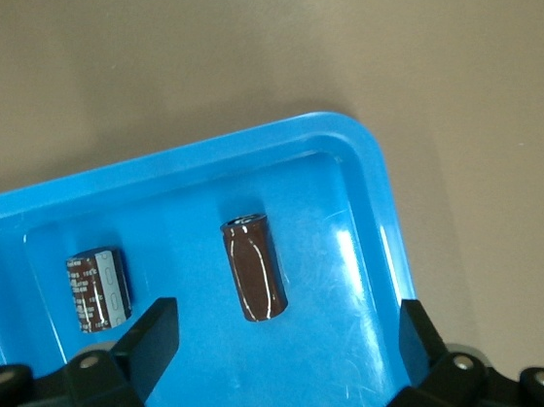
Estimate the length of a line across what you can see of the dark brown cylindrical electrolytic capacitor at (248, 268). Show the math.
Physical size ~ 2.7 cm
Opposite edges: (233, 273), (276, 262)
Apparent size = sqrt((276 - 233)**2 + (273 - 262)**2) = 44 px
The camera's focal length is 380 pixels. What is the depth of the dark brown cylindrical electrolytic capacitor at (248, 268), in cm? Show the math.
Depth = focal length * physical size / apparent size = 380 * 2.7 / 44 = 23.3 cm
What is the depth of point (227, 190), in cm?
24.9
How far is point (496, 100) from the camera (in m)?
0.251
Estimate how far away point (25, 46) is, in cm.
23.8
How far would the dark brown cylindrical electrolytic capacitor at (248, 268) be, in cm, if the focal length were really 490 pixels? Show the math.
Depth = focal length * physical size / apparent size = 490 * 2.7 / 44 = 30.1 cm
